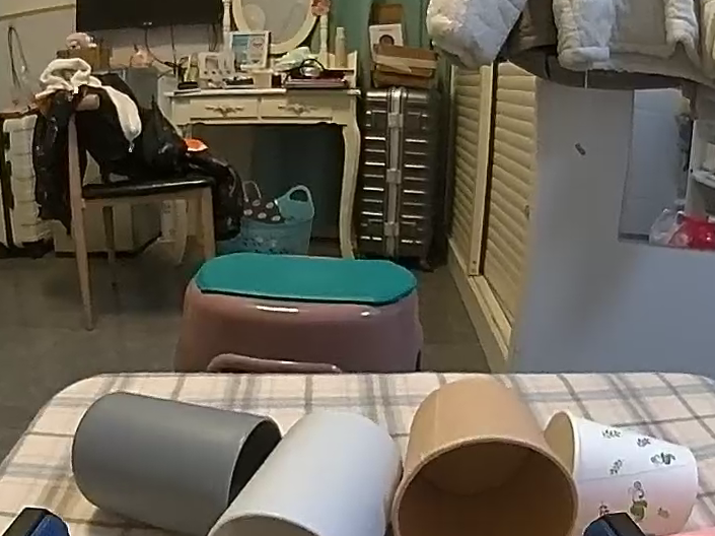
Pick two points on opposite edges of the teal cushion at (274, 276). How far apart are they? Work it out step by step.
Actual size ≈ 31.0 cm
Edge pixels: (197, 273), (415, 284)
Size in pixels = √((415 - 197)² + (284 - 273)²) = 218 px
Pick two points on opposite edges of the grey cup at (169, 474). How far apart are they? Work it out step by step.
Actual size ≈ 6.5 cm
Edge pixels: (161, 526), (182, 403)
Size in pixels = √((182 - 161)² + (526 - 403)²) = 125 px
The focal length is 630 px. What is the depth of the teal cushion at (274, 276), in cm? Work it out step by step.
Distance from the camera = focal length × actual size / size in pixels = 630 × 31.0 / 218 = 89.6 cm
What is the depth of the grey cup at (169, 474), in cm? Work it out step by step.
Distance from the camera = focal length × actual size / size in pixels = 630 × 6.5 / 125 = 32.8 cm
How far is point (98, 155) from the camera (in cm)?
174.2
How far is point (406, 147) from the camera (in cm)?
229.2
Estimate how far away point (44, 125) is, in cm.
176.8
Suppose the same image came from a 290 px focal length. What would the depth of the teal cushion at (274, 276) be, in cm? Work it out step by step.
Distance from the camera = focal length × actual size / size in pixels = 290 × 31.0 / 218 = 41.2 cm
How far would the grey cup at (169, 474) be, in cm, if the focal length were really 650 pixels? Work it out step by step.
Distance from the camera = focal length × actual size / size in pixels = 650 × 6.5 / 125 = 33.8 cm
